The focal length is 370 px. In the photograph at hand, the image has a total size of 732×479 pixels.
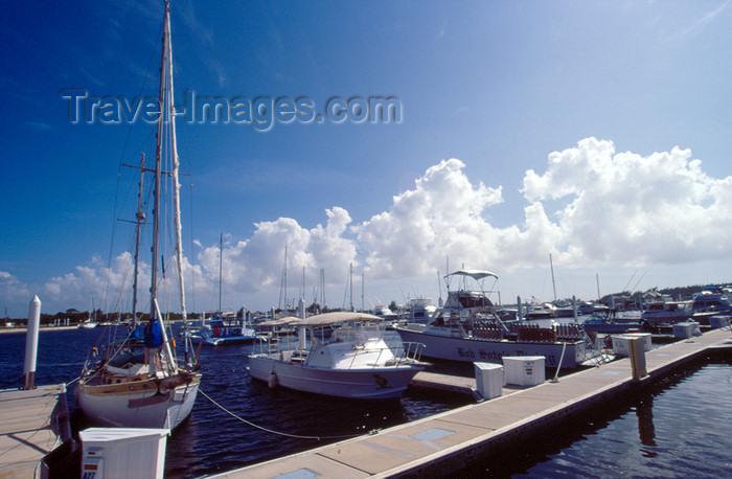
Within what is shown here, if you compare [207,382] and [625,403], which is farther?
[207,382]

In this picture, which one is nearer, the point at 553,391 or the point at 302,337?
the point at 553,391

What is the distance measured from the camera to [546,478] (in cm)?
806

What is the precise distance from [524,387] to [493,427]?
641 cm

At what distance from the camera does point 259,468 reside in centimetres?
684

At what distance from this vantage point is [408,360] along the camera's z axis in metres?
18.4

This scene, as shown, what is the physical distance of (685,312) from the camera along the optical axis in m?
49.2

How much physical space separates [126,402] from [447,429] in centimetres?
958

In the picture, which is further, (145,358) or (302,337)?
(302,337)

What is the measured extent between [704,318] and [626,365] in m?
46.8

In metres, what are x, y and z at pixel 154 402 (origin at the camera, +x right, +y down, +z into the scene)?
(-6.57, 5.04, 11.56)

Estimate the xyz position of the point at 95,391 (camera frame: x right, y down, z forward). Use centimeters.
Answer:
(-853, 480, 1177)

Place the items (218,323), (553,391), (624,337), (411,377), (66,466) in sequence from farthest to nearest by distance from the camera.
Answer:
(218,323)
(624,337)
(411,377)
(553,391)
(66,466)

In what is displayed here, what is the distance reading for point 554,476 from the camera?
8.16m

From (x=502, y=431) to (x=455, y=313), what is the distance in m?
19.0

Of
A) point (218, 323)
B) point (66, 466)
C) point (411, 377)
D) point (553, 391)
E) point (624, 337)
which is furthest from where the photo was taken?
point (218, 323)

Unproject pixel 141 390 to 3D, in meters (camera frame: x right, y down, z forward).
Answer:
(-6.84, 4.61, 11.37)

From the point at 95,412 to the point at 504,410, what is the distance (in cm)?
1299

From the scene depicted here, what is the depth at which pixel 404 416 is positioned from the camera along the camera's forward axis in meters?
14.4

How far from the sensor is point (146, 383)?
37.2 ft

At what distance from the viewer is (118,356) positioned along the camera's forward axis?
631 inches

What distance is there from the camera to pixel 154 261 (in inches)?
520

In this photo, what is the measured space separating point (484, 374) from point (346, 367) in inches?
246
